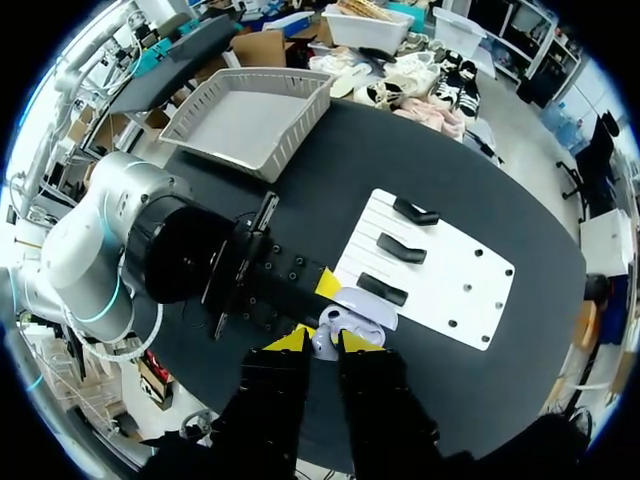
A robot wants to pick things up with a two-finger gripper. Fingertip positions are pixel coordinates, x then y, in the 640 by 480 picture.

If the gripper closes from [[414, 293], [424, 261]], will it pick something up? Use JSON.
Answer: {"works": false, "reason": "finger_hits_object"}

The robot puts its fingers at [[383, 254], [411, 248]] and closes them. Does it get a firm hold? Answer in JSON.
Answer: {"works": false, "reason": "too_narrow"}

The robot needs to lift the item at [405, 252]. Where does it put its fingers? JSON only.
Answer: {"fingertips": [[391, 264], [403, 238]]}

